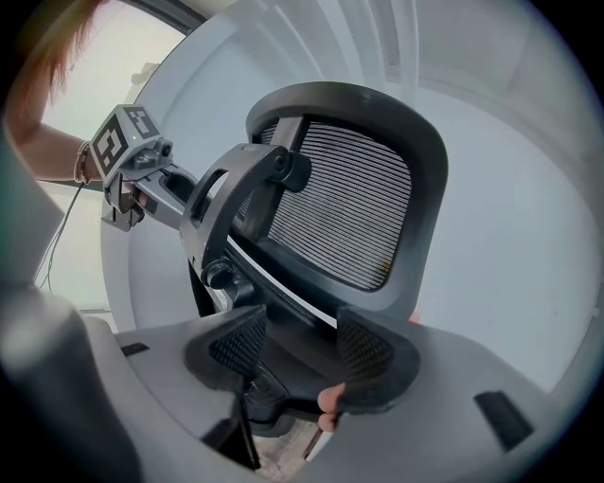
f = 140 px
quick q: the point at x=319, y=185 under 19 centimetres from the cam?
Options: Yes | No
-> Yes
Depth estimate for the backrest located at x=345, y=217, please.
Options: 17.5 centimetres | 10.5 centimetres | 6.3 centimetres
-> 10.5 centimetres
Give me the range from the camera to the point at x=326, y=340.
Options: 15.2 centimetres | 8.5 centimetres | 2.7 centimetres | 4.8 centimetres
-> 8.5 centimetres
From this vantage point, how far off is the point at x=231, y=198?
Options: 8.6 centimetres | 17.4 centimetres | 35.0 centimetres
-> 8.6 centimetres
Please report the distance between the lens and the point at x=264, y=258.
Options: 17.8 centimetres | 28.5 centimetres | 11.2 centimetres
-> 11.2 centimetres
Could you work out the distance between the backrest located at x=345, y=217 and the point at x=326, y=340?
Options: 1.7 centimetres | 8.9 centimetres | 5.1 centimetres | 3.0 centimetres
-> 8.9 centimetres
